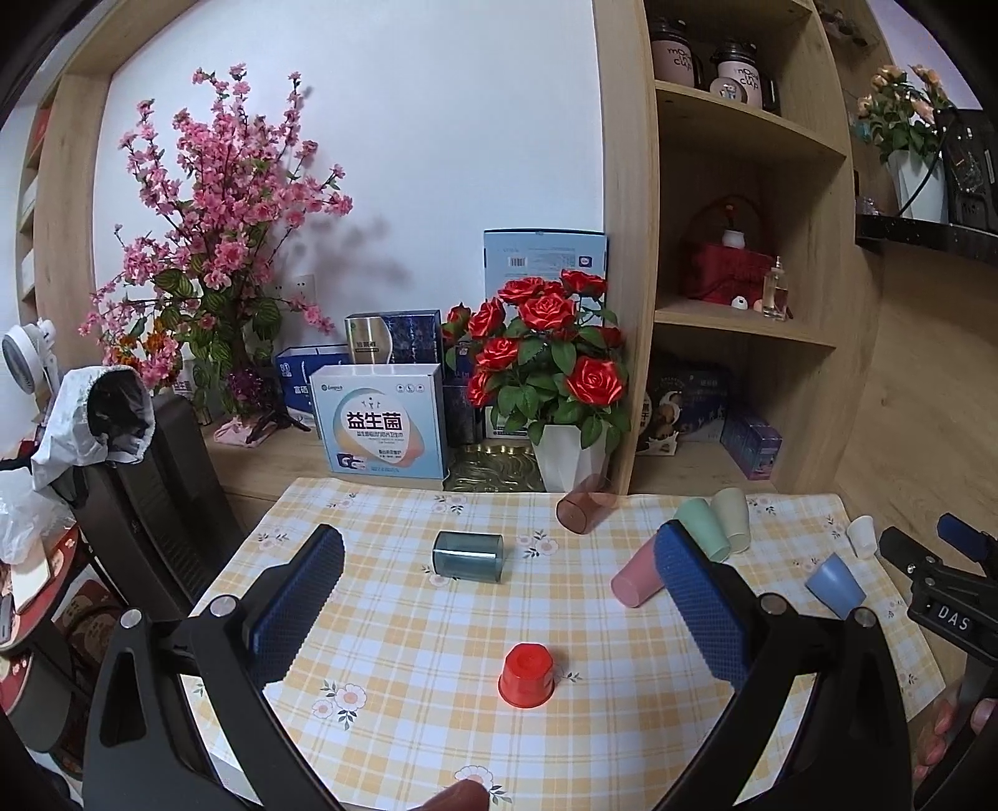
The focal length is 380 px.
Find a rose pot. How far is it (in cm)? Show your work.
Position in the image: (562, 450)
Edge pixels: (536, 459), (607, 459)
Size in the image = 607 - 536 = 71 px
Actual size ≈ 12.9 cm
Depth = focal length × actual size / size in the image = 380 × 12.9 / 71 = 69.0 cm
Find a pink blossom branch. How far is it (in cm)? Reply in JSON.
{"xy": [213, 206], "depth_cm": 55.8}
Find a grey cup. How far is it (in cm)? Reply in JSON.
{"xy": [468, 556], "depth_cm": 49.9}
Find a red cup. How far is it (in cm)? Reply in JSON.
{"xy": [526, 675], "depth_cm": 32.2}
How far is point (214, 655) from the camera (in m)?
0.048
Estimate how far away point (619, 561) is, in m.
0.548
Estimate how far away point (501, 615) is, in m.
0.468
